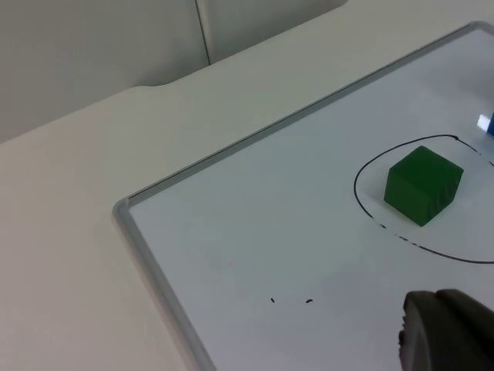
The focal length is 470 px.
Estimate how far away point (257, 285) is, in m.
0.459
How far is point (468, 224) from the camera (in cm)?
47.4
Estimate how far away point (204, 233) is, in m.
0.508
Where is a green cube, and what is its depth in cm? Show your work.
Location: (422, 183)
Edge pixels: (401, 213), (441, 156)
Span in the image = √((441 − 401)² + (213 − 156)²) = 70 px
Real span ≈ 6.7 cm
Distance = focal length × real span ÷ span in the image = 470 × 6.7 ÷ 70 = 45.0 cm
